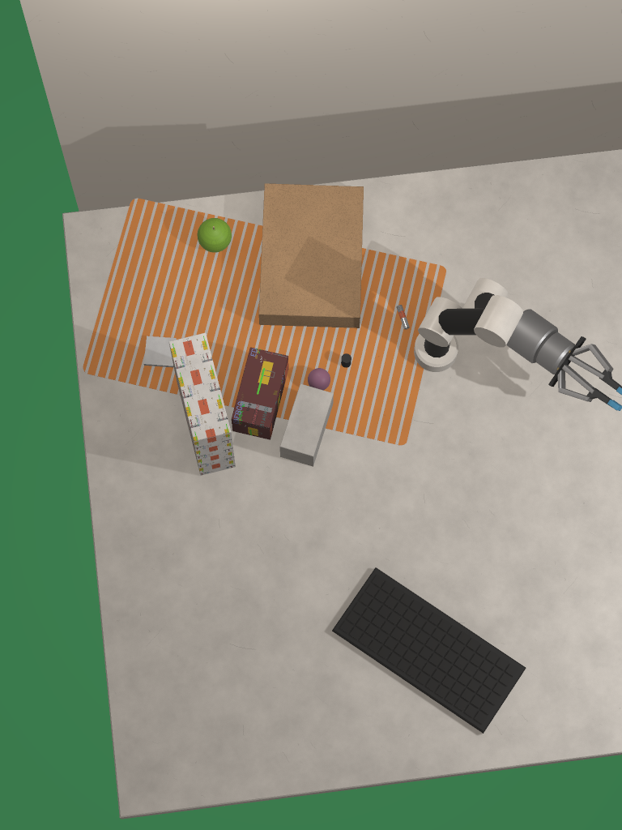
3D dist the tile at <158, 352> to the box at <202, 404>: 0.27 m
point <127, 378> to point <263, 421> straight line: 0.27 m
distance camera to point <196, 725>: 3.09 m
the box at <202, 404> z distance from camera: 3.04 m
